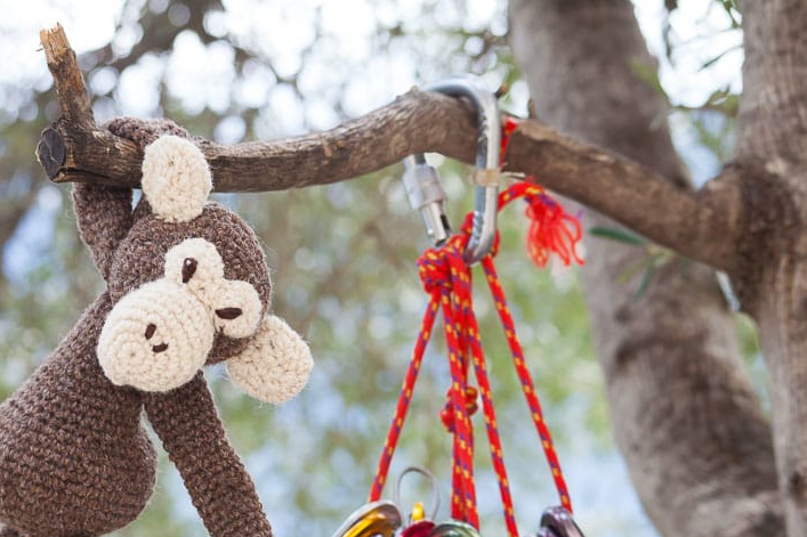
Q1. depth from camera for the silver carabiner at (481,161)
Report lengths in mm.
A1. That's 1180 millimeters.

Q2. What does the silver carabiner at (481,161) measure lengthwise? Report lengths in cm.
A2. That's around 11.5 centimeters.

